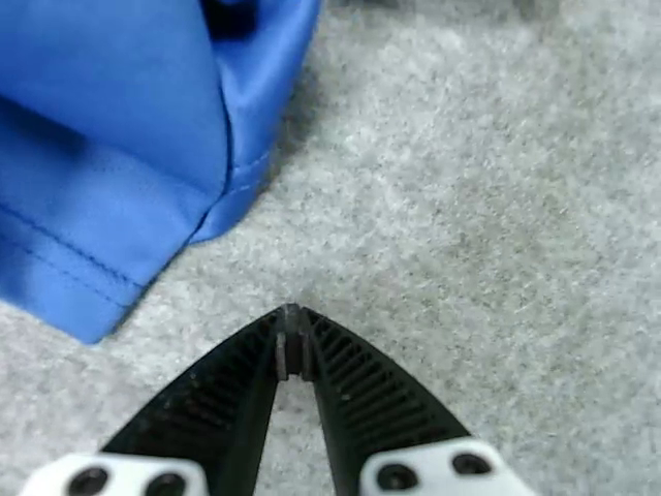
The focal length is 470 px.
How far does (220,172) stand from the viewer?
9.6 centimetres

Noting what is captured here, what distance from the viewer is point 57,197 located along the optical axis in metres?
0.106

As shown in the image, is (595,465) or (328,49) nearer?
(328,49)

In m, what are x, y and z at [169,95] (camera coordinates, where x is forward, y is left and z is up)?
(0.080, 0.025, 0.025)

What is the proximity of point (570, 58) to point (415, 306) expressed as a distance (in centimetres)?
7.5

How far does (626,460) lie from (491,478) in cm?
11.1

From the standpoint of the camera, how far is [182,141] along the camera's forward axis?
0.287 ft

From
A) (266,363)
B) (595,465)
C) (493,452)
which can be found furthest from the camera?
(595,465)

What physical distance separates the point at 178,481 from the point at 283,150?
75 millimetres

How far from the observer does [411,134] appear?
0.389 feet

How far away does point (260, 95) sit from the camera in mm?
85

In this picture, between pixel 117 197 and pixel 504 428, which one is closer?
pixel 117 197

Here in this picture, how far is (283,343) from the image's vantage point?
0.368 feet

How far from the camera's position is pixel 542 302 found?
0.134 metres

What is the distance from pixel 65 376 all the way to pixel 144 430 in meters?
0.052

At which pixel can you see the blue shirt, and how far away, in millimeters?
(115, 133), 85 millimeters

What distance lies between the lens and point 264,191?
118 millimetres

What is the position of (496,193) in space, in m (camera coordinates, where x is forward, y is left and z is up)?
(0.125, -0.047, 0.013)
